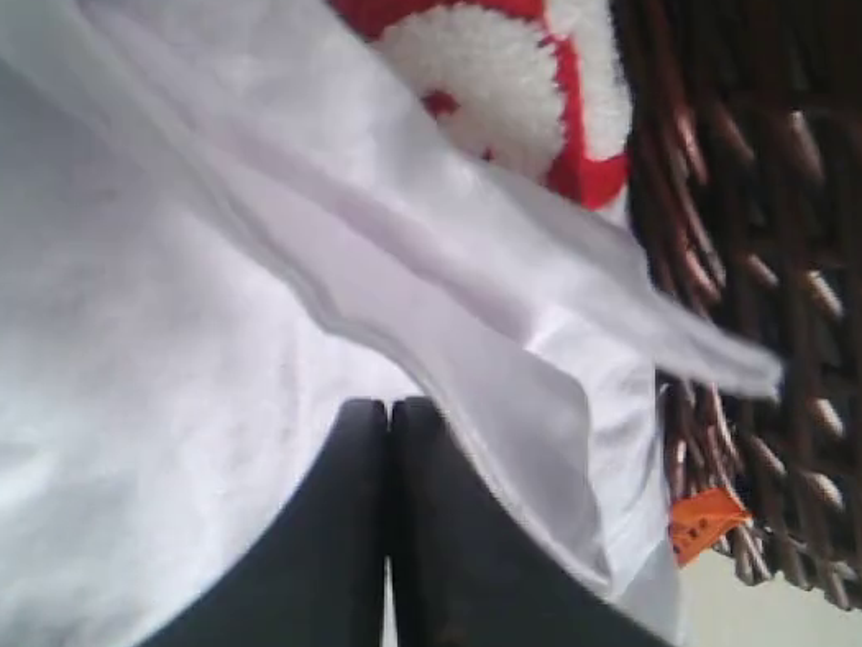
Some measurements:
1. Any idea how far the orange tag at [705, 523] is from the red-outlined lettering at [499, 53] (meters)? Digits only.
0.164
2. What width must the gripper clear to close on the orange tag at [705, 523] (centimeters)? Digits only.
1.6
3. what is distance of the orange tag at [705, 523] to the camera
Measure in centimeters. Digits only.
24.1
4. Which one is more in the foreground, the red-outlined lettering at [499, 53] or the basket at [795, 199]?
red-outlined lettering
